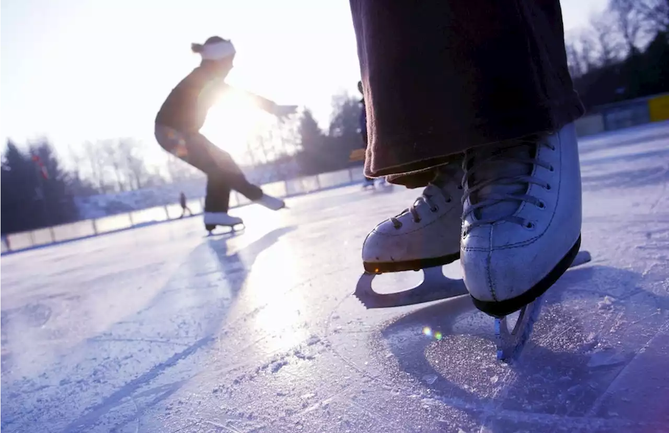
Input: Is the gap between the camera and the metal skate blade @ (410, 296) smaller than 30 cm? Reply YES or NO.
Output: NO.
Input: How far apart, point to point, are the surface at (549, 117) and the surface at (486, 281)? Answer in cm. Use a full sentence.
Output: Measured in 3D, the distance from the surface at (549, 117) to the surface at (486, 281) is 17.0 cm.
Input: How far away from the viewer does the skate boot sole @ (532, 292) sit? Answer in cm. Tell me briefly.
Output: The skate boot sole @ (532, 292) sits 54.7 cm from the camera.
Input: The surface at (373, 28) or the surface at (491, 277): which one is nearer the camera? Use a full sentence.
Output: Between the surface at (373, 28) and the surface at (491, 277), the lens is nearest to the surface at (491, 277).
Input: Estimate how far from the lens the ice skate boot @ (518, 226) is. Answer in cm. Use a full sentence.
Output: Seen from the camera, the ice skate boot @ (518, 226) lies at a depth of 55.5 cm.
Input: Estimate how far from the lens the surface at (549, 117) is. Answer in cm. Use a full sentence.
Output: From the viewpoint of this photo, the surface at (549, 117) is 60.0 cm away.
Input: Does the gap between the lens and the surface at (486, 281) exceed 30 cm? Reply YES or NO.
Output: YES.
